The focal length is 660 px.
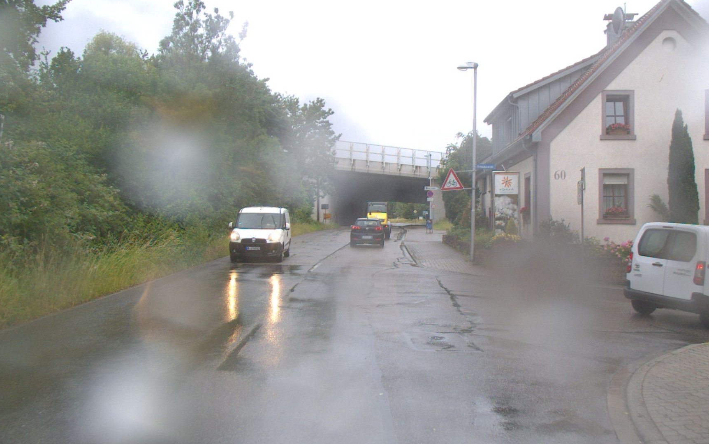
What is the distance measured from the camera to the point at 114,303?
11.3m

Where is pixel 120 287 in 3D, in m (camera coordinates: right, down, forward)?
(-4.66, 1.25, 13.36)

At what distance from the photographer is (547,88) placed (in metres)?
26.7

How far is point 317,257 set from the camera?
78.8 feet

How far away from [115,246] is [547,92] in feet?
59.6

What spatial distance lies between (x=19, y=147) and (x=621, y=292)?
11.1 meters

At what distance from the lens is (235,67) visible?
135ft

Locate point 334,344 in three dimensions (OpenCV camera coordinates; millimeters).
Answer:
(-239, 1380, 7867)

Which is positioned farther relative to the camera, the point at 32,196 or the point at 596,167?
the point at 596,167

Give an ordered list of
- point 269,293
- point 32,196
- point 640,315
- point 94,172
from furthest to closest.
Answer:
1. point 269,293
2. point 94,172
3. point 640,315
4. point 32,196

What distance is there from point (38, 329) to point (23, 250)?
1193 mm

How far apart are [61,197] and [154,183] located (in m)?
6.29

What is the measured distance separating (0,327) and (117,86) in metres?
21.5

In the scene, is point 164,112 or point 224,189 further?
point 224,189

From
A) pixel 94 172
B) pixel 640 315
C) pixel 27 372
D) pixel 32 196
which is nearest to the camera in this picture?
pixel 27 372

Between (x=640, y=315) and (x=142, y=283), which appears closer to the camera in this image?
(x=640, y=315)

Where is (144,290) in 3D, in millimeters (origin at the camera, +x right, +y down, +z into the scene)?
(-4725, 1466, 15069)

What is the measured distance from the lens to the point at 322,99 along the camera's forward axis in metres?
78.1

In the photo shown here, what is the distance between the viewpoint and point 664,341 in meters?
9.46

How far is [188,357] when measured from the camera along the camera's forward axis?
7.06 m

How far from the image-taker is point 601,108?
23.1m

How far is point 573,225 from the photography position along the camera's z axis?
23093 millimetres

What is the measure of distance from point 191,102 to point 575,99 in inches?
623
